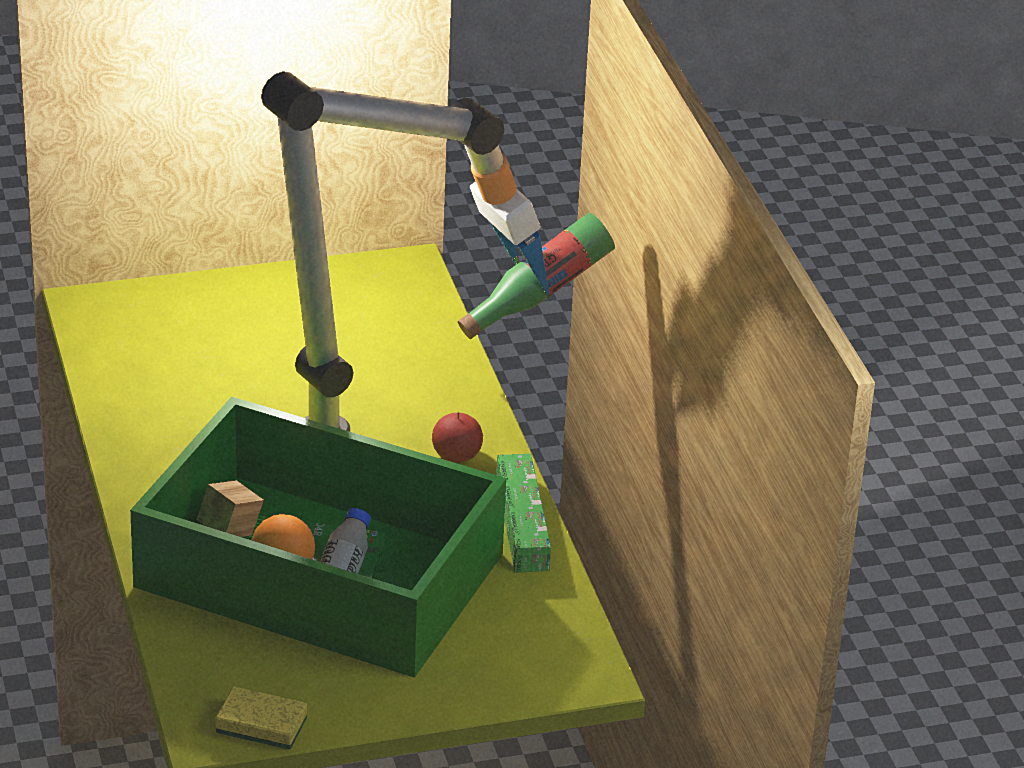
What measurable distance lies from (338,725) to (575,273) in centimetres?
80.7

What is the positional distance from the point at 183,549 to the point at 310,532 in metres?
0.157

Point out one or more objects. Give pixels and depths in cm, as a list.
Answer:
- block (230, 508): 385.4 cm
- sponge (261, 717): 361.6 cm

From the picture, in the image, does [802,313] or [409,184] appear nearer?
[802,313]

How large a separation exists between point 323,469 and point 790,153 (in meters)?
2.609

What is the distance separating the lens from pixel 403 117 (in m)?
3.835

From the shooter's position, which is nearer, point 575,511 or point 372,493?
point 372,493

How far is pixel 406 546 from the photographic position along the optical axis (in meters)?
3.916

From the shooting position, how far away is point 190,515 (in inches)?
153.90

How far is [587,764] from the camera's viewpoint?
15.940ft

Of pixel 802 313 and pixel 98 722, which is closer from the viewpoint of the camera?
pixel 802 313

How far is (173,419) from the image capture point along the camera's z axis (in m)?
4.117

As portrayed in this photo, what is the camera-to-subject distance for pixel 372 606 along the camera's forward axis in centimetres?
368.5

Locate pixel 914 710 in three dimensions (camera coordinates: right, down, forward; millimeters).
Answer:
(641, 520, 4991)

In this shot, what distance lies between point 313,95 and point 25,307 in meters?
2.200

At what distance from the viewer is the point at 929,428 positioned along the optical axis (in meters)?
5.611

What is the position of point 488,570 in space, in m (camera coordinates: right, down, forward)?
(-0.029, 0.231, 3.878)

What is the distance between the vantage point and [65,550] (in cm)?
462.7
